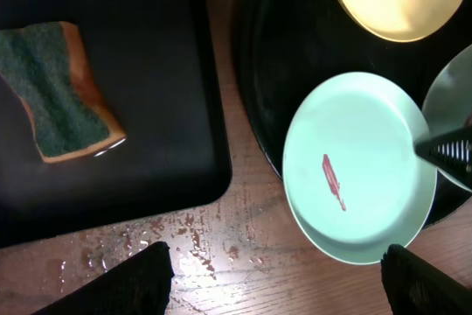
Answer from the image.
Vertically in the frame, which direction is the tray at [165, 173] from the yellow plate at [400, 20]: down or up?
down
From the camera's view, compared with the tray at [165, 173], is the sponge right or left?
left
In this photo, would you say the tray at [165, 173] is down or up from the sponge?
down
Does a forward move of 20 inches leave the gripper's fingertips short of the yellow plate at [400, 20]?
no
left or right: which way must the yellow plate at [400, 20] be moved to line up with the gripper?
left
Which is true of the sponge compared with the yellow plate at [400, 20]: it is farther from the camera, or it is closer to the camera?
closer
